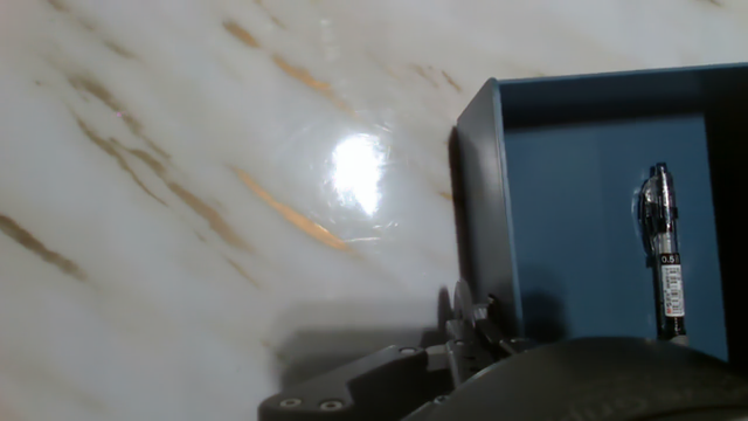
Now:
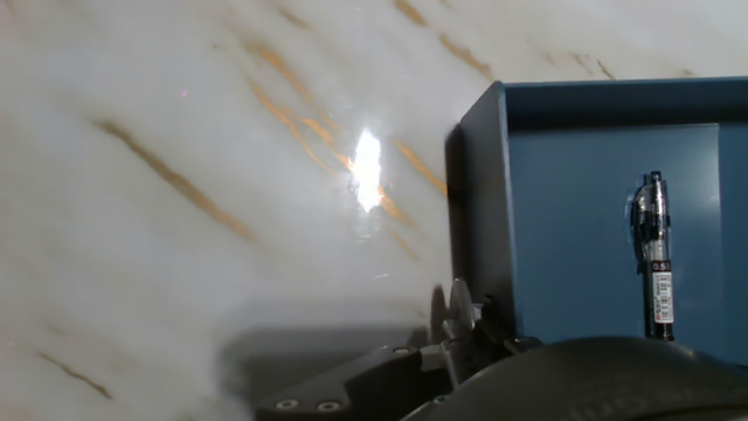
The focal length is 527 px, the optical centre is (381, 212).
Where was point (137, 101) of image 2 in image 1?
out of view
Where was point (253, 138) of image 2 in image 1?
[80, 174]
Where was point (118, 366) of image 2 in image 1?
out of view
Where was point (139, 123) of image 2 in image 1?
out of view
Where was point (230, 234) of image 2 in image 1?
[60, 273]
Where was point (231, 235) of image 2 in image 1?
[61, 274]
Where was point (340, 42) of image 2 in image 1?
[169, 70]
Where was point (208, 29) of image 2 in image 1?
[32, 67]
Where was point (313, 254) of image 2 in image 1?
[148, 288]
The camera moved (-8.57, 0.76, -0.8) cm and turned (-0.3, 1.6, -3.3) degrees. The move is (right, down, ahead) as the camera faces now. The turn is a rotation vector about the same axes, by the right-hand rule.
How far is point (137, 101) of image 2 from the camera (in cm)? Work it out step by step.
In image 1: out of view, so can't triangulate
Depth by eye ~ 24.8 cm
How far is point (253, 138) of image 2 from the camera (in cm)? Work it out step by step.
In image 1: (80, 174)
Lens distortion: small
Corrected for the turn = (80, 174) rotated by (0.3, -1.6, 3.3) degrees = (63, 153)
Disparity in x = 63 - 253 = -190 px
Pixels from centre = 63 - 381 = -318 px
Depth = (focal length * move right - pixels from centre * move ahead) / disparity = (527 * (-8.57) - (-318) * (-0.8)) / (-190) = (-4516.39 - 254.4) / (-190) = -4770.79 / (-190) = 25.1 cm
